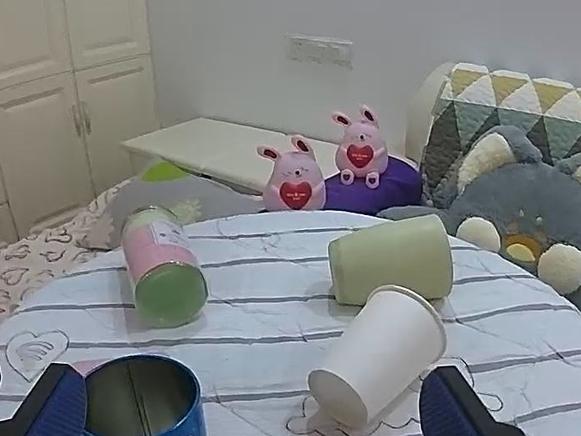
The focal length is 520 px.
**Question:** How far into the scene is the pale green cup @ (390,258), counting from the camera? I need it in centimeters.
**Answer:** approx. 43.7 cm

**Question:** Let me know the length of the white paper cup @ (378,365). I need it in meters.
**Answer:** approx. 0.104 m

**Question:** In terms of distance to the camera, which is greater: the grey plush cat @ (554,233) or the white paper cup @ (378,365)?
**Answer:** the grey plush cat

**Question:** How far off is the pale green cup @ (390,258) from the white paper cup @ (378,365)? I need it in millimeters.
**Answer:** approx. 135 mm

